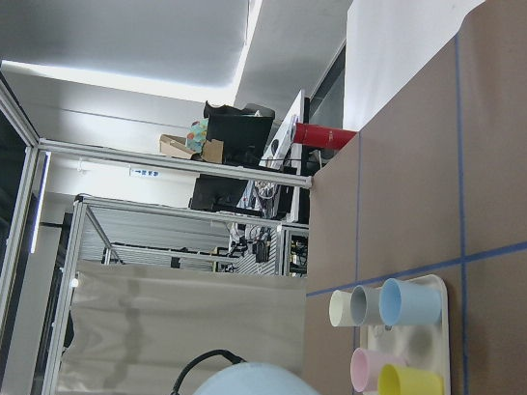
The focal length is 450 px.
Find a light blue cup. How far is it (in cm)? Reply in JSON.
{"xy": [407, 303], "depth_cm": 69.3}
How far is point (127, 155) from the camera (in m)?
1.457
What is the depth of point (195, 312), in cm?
197.6
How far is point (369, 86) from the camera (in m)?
1.408
